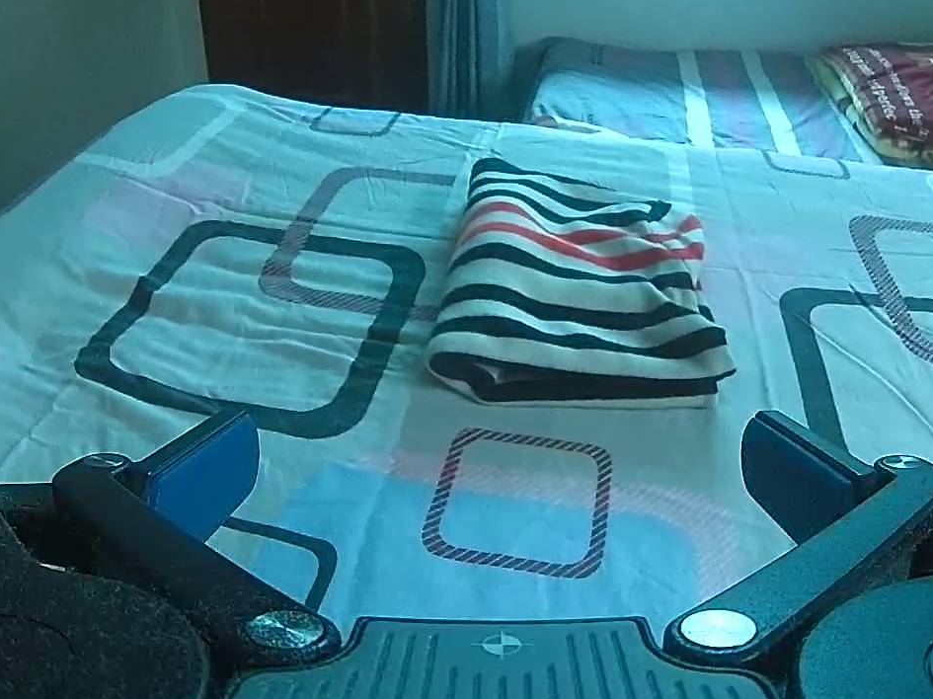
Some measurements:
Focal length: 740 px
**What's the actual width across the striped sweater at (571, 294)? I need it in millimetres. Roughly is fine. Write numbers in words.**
Two hundred nineteen millimetres.

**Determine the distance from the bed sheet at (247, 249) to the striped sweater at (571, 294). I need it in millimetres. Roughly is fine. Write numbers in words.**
Three hundred twenty-four millimetres.

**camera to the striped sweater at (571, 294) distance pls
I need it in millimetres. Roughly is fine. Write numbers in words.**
Five hundred seventy-one millimetres.

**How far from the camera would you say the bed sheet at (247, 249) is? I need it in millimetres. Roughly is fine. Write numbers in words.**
Six hundred eighty-five millimetres.

